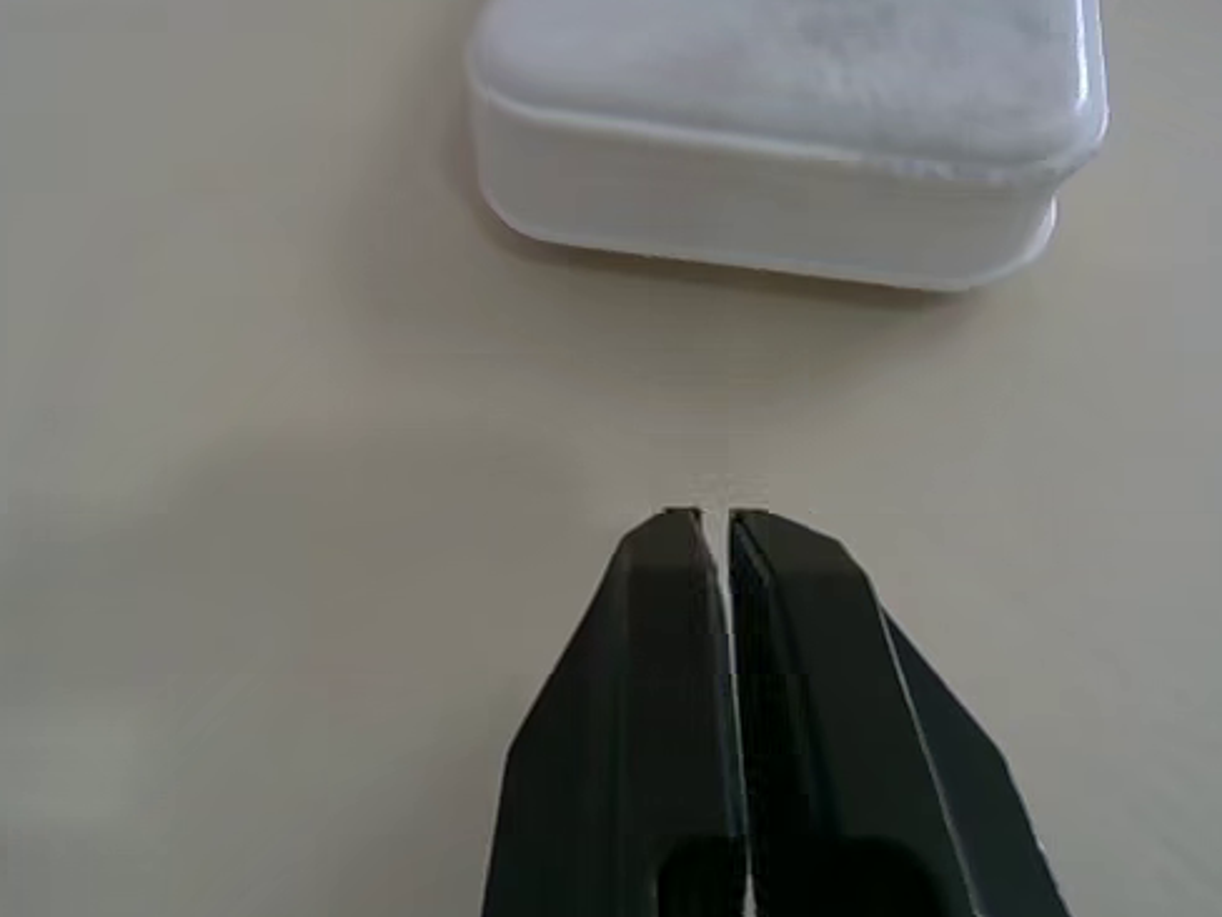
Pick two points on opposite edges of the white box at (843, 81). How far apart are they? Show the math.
Physical size ~ 8.0 cm
Edge pixels: (472, 81), (1103, 81)
Apparent size = 1103 - 472 = 631 px
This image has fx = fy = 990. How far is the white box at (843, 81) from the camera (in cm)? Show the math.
Distance from the camera = focal length * physical size / apparent size = 990 * 8.0 / 631 = 12.6 cm
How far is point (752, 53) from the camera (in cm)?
12.3
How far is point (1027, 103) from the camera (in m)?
0.12
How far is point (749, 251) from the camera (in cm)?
13.8
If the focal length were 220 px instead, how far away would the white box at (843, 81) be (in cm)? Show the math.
Distance from the camera = focal length * physical size / apparent size = 220 * 8.0 / 631 = 2.8 cm
